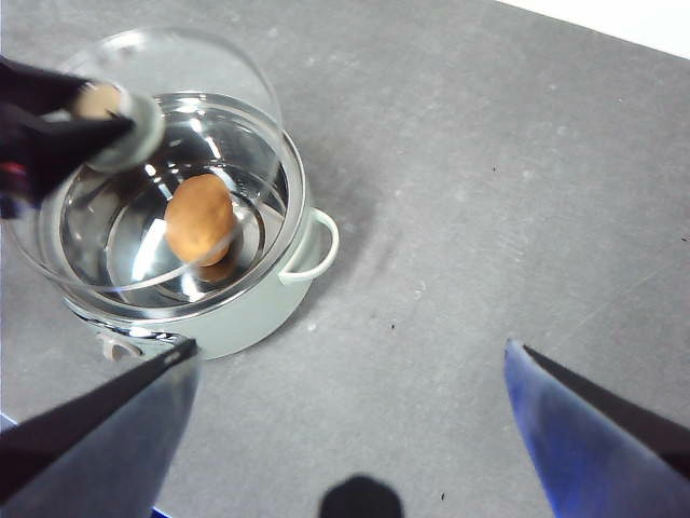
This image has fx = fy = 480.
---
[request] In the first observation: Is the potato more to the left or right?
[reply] left
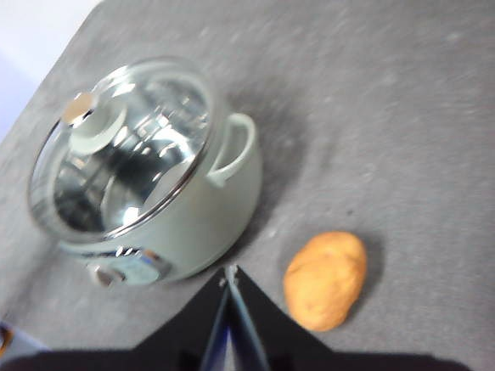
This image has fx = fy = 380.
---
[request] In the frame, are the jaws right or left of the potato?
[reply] left
